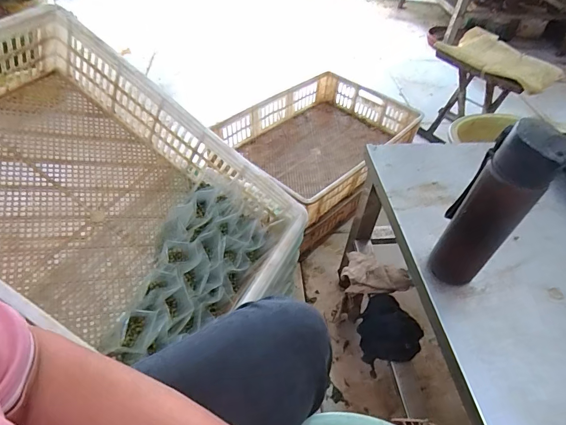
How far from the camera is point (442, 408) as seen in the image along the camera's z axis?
2.650 ft

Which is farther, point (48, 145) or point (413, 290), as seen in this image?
point (413, 290)

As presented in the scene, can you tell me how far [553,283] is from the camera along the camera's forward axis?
53.2 cm

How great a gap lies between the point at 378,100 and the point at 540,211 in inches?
31.37

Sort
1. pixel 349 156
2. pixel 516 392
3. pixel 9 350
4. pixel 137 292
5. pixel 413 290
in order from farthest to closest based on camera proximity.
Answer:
pixel 349 156
pixel 413 290
pixel 137 292
pixel 516 392
pixel 9 350

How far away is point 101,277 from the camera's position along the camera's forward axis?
2.224 feet

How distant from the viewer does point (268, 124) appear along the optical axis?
50.24 inches

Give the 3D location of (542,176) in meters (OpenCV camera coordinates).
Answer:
(0.266, -0.038, 0.382)

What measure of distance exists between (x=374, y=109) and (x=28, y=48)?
1.02 m

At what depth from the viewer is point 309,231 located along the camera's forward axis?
99.9 centimetres

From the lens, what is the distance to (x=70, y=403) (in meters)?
0.30

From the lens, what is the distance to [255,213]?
2.771 ft

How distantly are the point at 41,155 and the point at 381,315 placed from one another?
734 millimetres

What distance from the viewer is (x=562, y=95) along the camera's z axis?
5.831ft

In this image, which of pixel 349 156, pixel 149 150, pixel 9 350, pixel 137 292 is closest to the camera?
pixel 9 350

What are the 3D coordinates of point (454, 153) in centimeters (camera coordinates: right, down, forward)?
(32.3, -11.2, 70.1)

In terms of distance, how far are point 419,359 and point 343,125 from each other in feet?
2.55

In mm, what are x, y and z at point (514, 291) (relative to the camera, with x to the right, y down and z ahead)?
(320, 108, 513)

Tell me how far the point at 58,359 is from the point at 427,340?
0.85 m

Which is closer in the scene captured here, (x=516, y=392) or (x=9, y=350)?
(x=9, y=350)

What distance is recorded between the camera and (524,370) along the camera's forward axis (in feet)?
1.42

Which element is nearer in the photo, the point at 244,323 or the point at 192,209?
the point at 244,323

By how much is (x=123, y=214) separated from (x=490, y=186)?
645 millimetres
